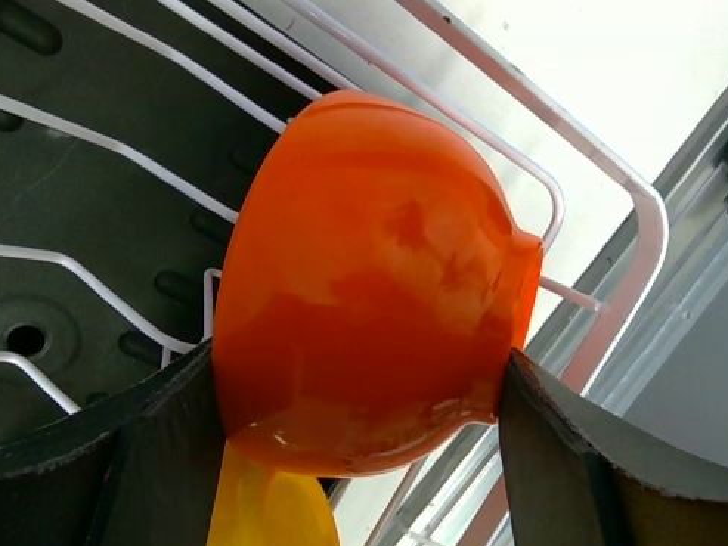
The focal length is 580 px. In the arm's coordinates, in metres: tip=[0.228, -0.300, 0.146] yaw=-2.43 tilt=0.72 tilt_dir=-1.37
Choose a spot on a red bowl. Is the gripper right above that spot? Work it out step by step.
Red bowl: pixel (381, 275)
Spot straight below the gripper: (367, 355)
Offset right in the picture ≈ -0.004 m
Offset up in the picture ≈ 0.026 m
Picture right, in the arm's axes = (cos(yaw), sin(yaw)) = (cos(-2.43), sin(-2.43)) = (-0.757, -0.653)
Picture up, in the arm's axes = (-sin(yaw), cos(yaw)) = (0.653, -0.757)
Move = offset right × picture right + offset up × picture up = -0.004 × (-0.757, -0.653) + 0.026 × (0.653, -0.757) = (0.020, -0.017) m
Goal = tip + move = (0.228, -0.300) + (0.020, -0.017) = (0.248, -0.317) m
Distance to move = √(0.020² + (-0.017)²) = 0.026 m
Lined up (within 0.02 m)? 0.026 ≥ 0.02, so no
